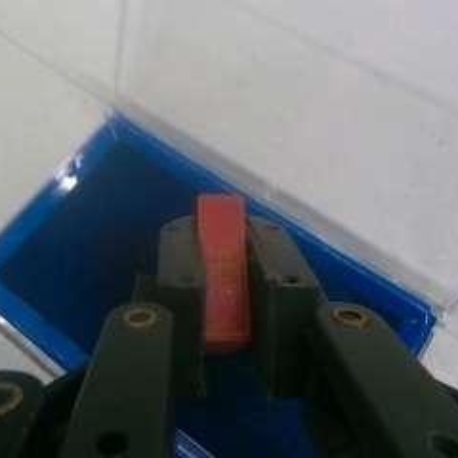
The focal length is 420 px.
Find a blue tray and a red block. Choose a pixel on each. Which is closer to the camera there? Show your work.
Blue tray: at (52, 273), depth ≈ 13.7 cm
Red block: at (220, 208), depth ≈ 10.5 cm
Comparison: 10.5 < 13.7
Closer: red block
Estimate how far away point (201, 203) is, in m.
0.107
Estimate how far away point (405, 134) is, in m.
0.171
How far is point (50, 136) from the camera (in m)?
0.178
